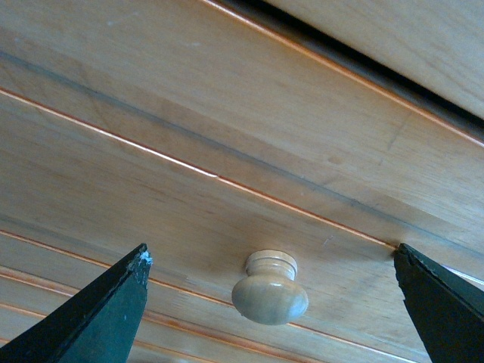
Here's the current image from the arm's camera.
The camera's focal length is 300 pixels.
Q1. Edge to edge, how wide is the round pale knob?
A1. Somewhere near 0.022 m.

